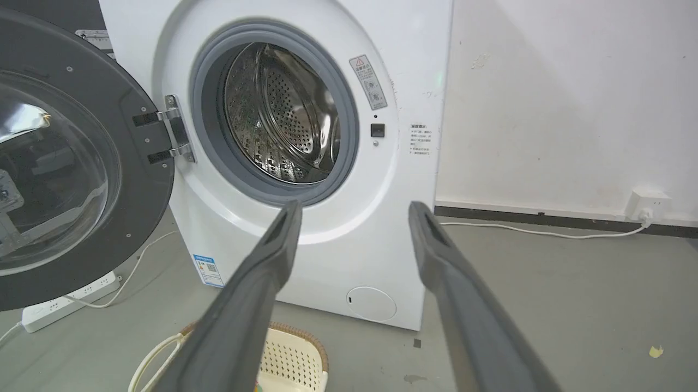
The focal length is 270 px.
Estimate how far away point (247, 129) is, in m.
0.674
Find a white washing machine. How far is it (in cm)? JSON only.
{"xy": [294, 86], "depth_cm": 80.7}
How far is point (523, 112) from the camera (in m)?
0.799
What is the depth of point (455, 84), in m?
0.820
